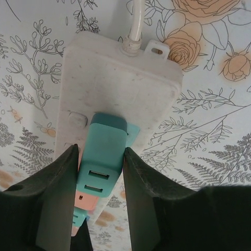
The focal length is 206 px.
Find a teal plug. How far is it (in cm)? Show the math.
Location: (103, 138)
Opposite edges: (94, 195), (113, 115)
Size in the image = sqrt((113 - 94)**2 + (195 - 115)**2) = 82 px
Real size ~ 5.8 cm
Distance from the camera = focal length * real size / size in the image = 206 * 5.8 / 82 = 14.6 cm
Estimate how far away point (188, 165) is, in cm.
21.5
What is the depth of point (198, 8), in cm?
11.8
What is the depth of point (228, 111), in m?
0.16
